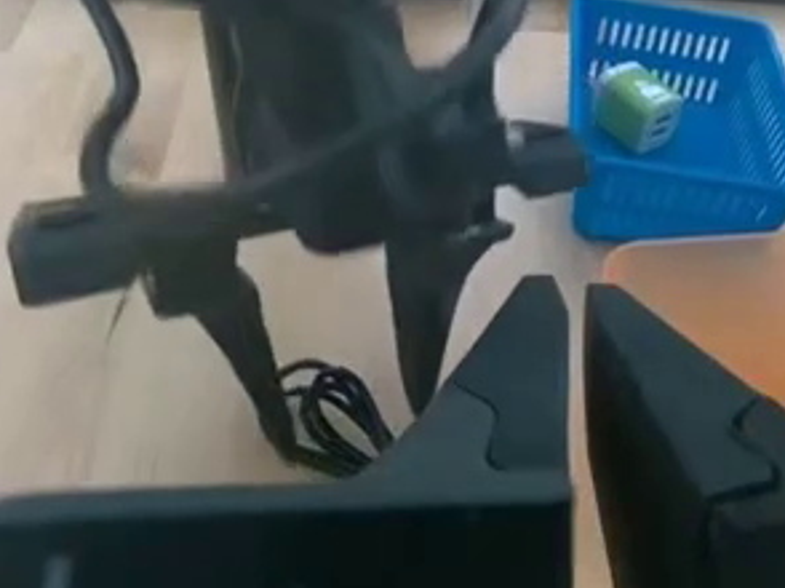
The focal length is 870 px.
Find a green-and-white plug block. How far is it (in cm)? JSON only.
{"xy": [636, 102], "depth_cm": 44.9}
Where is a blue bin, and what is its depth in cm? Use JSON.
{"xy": [727, 180], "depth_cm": 37.3}
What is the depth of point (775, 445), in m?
0.067
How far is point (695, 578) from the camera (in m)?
0.063
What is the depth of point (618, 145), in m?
0.462
